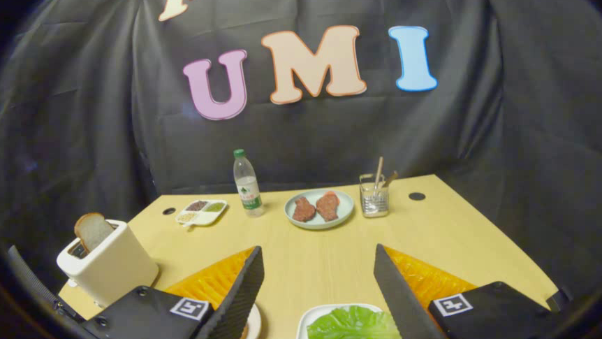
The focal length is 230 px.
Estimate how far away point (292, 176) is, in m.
0.989
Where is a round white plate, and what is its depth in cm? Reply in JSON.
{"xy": [318, 224], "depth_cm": 60.4}
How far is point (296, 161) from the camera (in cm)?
96.7
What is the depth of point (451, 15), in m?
0.695
